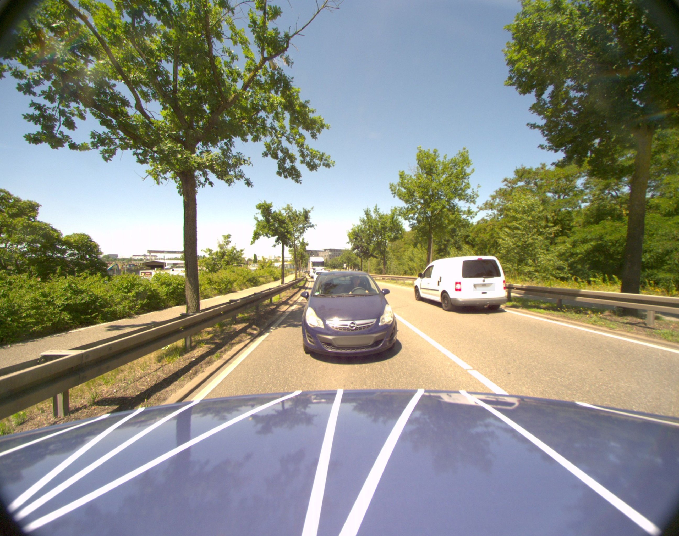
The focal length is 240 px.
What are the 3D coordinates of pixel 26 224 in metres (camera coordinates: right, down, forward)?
(-11.77, -1.72, 8.92)

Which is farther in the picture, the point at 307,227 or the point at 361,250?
the point at 361,250

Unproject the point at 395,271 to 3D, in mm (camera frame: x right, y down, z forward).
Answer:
(9990, 115, 43270)

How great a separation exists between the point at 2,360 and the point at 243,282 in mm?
13607

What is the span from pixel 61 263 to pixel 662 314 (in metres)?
21.3

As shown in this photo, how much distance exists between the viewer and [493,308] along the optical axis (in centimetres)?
602

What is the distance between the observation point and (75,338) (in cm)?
549

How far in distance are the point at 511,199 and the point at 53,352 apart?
2896cm

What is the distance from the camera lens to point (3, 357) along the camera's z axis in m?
4.22

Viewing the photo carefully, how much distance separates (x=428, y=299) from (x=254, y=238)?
446 inches

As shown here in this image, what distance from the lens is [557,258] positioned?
64.9 feet

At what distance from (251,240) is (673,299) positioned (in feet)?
64.6

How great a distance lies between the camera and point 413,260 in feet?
130

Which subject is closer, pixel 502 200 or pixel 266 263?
pixel 502 200

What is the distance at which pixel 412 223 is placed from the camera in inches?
695

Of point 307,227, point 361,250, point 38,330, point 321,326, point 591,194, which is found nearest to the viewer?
point 321,326

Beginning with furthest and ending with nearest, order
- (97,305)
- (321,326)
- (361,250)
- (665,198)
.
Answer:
1. (361,250)
2. (665,198)
3. (97,305)
4. (321,326)

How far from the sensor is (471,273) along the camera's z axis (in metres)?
6.49

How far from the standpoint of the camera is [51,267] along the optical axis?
1038 centimetres

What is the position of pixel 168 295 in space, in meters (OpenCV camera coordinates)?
(-6.52, 0.92, 9.00)

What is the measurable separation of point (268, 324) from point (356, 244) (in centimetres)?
3379

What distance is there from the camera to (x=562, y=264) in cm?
1619

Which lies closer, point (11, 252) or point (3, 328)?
point (3, 328)
